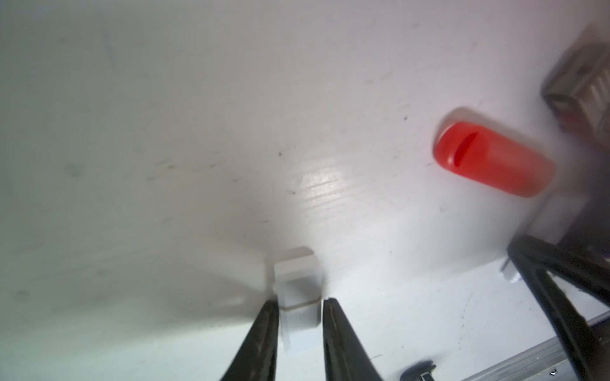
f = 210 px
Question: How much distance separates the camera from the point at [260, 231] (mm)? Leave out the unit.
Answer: 69

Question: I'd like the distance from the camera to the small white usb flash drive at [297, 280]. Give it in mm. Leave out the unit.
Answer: 77

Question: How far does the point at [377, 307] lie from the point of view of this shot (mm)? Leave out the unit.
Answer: 109

